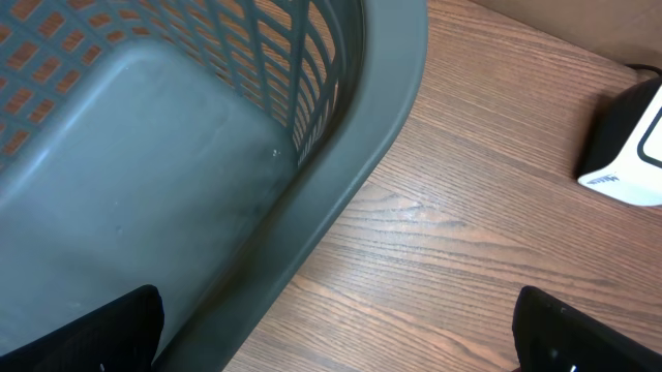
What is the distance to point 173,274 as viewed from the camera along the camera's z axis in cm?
34.9

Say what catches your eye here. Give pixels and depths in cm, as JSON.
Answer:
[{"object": "scanner", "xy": [631, 145], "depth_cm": 33.5}]

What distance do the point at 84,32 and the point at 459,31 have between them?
0.399 m

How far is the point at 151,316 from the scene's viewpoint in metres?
0.093

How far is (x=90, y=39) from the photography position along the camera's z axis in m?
0.318

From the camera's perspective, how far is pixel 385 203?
0.379 metres

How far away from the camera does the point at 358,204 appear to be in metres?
0.378

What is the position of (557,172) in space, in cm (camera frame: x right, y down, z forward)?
(26.6, -1.8, 39.5)

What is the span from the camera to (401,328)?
0.368m

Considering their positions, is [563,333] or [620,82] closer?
[563,333]

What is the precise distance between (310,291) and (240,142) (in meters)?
0.180

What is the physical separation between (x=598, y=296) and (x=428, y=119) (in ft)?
0.933

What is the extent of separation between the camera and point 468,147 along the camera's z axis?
39.1cm

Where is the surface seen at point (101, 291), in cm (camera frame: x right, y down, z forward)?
(-23.8, 10.8, 34.3)

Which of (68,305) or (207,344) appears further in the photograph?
(68,305)

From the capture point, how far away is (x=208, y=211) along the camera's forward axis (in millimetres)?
357

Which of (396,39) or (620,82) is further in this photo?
(620,82)

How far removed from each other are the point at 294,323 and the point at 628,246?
1.312 feet
